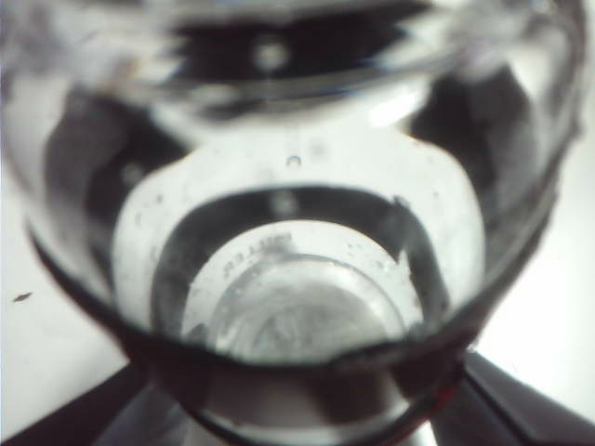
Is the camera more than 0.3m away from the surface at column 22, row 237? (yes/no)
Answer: no
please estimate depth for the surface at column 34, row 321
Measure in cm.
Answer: approximately 14.2cm
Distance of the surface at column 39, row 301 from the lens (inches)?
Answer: approximately 5.7in
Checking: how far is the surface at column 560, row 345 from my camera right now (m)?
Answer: approximately 0.136m
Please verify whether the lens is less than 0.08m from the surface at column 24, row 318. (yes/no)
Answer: no
